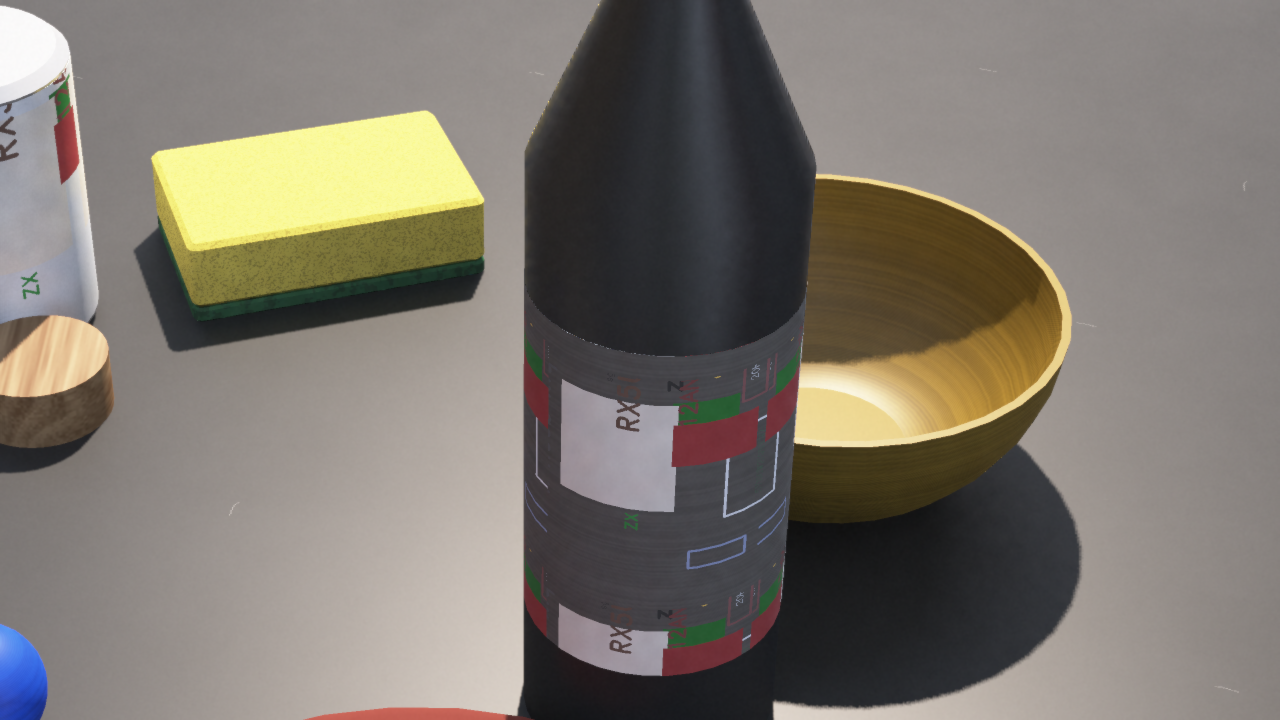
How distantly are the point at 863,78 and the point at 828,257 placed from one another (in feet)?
0.674

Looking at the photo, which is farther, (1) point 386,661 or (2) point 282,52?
(2) point 282,52

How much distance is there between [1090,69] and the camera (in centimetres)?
107.2

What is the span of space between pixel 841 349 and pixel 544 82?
0.240m

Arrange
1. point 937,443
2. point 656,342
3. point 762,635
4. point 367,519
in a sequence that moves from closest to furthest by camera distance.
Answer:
point 656,342 → point 762,635 → point 937,443 → point 367,519

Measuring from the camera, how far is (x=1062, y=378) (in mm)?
878

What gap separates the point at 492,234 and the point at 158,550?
0.219 m

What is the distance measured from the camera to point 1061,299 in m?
0.805

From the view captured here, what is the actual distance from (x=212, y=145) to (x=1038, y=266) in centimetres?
32.2

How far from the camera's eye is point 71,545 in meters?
0.785

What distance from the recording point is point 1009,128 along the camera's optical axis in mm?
1026

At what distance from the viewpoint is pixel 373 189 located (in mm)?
907

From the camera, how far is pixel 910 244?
2.839 ft

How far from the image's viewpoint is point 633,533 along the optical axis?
65.5 cm

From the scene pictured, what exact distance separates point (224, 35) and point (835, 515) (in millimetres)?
437

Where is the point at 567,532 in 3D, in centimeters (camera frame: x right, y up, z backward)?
(-2.0, -4.7, -66.6)

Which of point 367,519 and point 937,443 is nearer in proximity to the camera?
point 937,443

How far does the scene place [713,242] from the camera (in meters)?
0.602

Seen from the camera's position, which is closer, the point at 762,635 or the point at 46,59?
the point at 762,635

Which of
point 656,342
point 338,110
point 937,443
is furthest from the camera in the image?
point 338,110

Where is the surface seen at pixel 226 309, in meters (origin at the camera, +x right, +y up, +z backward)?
(-0.152, 0.019, -0.891)

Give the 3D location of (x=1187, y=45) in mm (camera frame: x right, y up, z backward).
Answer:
(247, 142, -1093)

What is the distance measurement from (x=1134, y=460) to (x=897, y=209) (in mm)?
121
